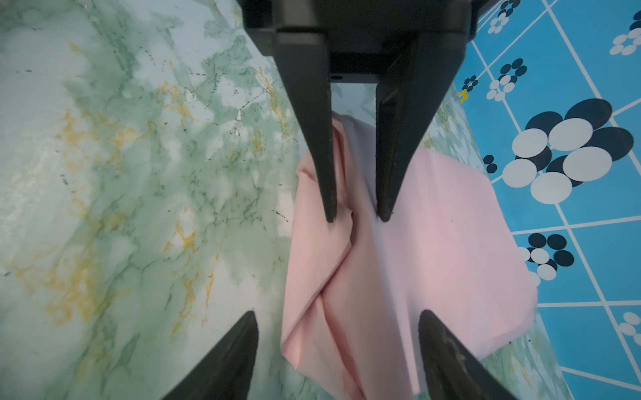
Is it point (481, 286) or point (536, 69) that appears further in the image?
point (536, 69)

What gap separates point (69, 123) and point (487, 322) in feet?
0.93

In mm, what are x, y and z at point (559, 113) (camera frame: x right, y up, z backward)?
(404, 138, -400)

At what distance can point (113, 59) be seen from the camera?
6.05 inches

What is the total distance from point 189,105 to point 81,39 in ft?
0.22

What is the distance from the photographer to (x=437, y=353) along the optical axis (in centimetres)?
7.8

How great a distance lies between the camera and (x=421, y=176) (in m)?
0.17

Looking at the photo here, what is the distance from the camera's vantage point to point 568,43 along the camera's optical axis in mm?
402

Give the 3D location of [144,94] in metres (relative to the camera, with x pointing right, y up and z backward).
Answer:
(-0.133, 0.067, -0.157)

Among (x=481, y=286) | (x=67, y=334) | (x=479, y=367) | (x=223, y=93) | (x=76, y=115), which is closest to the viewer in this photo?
(x=479, y=367)

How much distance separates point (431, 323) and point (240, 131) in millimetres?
184

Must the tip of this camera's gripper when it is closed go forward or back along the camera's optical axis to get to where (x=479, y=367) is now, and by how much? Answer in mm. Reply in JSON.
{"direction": "back", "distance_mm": 31}

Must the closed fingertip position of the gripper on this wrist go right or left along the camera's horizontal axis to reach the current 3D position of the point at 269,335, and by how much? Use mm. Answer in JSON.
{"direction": "left", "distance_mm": 42}

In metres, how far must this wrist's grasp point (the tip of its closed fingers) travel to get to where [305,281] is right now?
0.04

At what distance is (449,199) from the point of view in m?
0.18

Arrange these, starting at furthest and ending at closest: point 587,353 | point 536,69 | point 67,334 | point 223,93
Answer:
point 536,69 > point 587,353 > point 223,93 > point 67,334

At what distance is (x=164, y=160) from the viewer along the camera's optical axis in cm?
14.9

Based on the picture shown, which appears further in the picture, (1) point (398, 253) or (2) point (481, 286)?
(2) point (481, 286)

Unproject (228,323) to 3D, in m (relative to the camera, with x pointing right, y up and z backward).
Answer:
(-0.064, -0.072, -0.136)

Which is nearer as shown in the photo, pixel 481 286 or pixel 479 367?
pixel 479 367

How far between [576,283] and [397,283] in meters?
0.42

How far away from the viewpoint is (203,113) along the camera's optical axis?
17.7 centimetres

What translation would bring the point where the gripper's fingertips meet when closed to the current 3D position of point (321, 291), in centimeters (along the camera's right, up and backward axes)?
(-0.7, -0.1, -3.3)

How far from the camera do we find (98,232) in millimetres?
118

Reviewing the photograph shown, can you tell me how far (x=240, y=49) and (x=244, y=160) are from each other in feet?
0.40

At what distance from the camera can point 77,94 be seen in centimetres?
13.5
